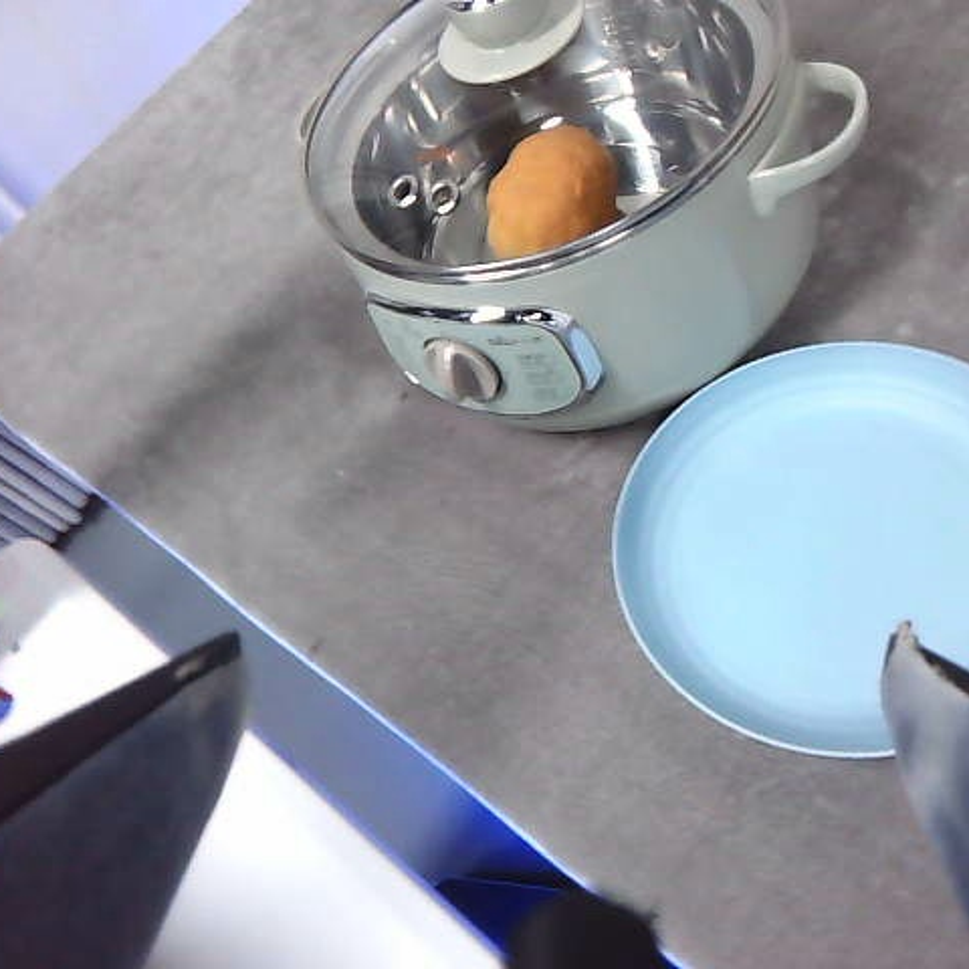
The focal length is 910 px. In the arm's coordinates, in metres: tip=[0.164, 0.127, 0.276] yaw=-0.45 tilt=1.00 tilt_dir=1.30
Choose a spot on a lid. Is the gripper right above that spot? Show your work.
Lid: at (667, 79)
Spot straight below the gripper: (745, 937)
Offset right in the image ~ 0.009 m, ignoring height (the point only appears left of the landing spot because of the viewpoint)
Offset up in the image ~ 0.398 m
Image right, in the arm's axes = (cos(yaw), sin(yaw)) = (cos(-0.45), sin(-0.45)) = (0.900, -0.435)
Image up, in the arm's axes = (-sin(yaw), cos(yaw)) = (0.435, 0.900)
Move = offset right * image right + offset up * image up = 0.009 * (0.900, -0.435) + 0.398 * (0.435, 0.900) = (0.181, 0.354) m
Target = tip + move = (0.164, 0.127) + (0.181, 0.354) = (0.345, 0.481) m
Length of the move = sqrt(0.181**2 + 0.354**2) = 0.398 m
Lined up (within 0.02 m)? 0.398 >= 0.02, so no
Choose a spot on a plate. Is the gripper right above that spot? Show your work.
Plate: at (838, 493)
Spot straight below the gripper: (745, 937)
Offset right in the image ~ 0.063 m
Offset up in the image ~ 0.183 m
Image right, in the arm's axes = (cos(yaw), sin(yaw)) = (cos(-0.45), sin(-0.45)) = (0.900, -0.435)
Image up, in the arm's axes = (-sin(yaw), cos(yaw)) = (0.435, 0.900)
Move = offset right * image right + offset up * image up = 0.063 * (0.900, -0.435) + 0.183 * (0.435, 0.900) = (0.136, 0.137) m
Target = tip + move = (0.164, 0.127) + (0.136, 0.137) = (0.300, 0.264) m
Length of the move = sqrt(0.136**2 + 0.137**2) = 0.193 m
Lined up (within 0.02 m)? 0.193 >= 0.02, so no
